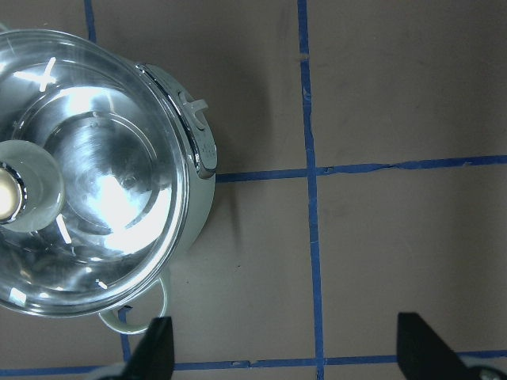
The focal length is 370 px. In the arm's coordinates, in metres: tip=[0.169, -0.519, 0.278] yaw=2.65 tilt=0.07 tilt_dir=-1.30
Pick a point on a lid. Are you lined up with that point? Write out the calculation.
Lid: at (74, 100)
Spot straight below the gripper: (277, 224)
Gap right in the image ≈ -0.196 m
Gap up in the image ≈ 0.137 m
Image right, in the arm's axes = (cos(yaw), sin(yaw)) = (cos(2.65), sin(2.65)) = (-0.882, 0.472)
Image up, in the arm's axes = (-sin(yaw), cos(yaw)) = (-0.472, -0.882)
Move = gap right × image right + gap up × image up = -0.196 × (-0.882, 0.472) + 0.137 × (-0.472, -0.882) = (0.108, -0.213) m
Target = tip + move = (0.169, -0.519) + (0.108, -0.213) = (0.277, -0.732) m
Length of the move = √(0.108² + (-0.213)²) = 0.239 m
Lined up (within 0.02 m)? 0.239 ≥ 0.02, so no
